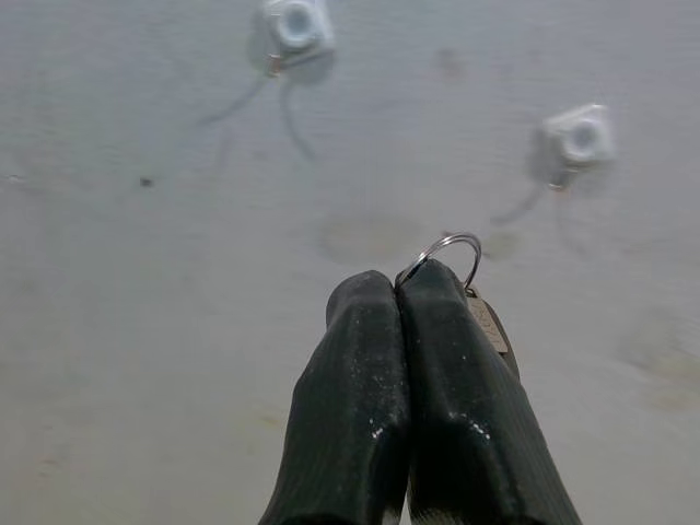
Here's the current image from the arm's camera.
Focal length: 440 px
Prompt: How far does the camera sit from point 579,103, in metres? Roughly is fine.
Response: approximately 0.30 m

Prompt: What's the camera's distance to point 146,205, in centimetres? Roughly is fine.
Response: approximately 33 cm

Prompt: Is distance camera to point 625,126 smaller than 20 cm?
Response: no

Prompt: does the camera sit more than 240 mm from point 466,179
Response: yes

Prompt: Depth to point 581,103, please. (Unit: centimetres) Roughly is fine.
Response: approximately 30 cm

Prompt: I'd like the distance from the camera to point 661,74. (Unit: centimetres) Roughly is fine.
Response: approximately 29 cm

